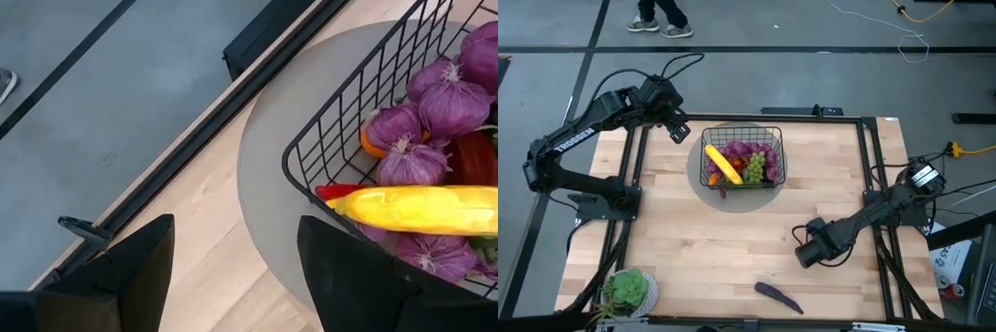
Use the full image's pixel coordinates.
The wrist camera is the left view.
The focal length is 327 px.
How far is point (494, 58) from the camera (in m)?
0.264
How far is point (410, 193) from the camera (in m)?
0.236
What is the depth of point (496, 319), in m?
0.040
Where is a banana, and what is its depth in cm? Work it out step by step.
Position in the image: (431, 208)
Edges: (425, 234), (426, 187)
Apparent size = sqrt((426 - 425)^2 + (234 - 187)^2) = 47 px
Physical size ≈ 3.4 cm
Depth = focal length * physical size / apparent size = 327 * 3.4 / 47 = 23.7 cm
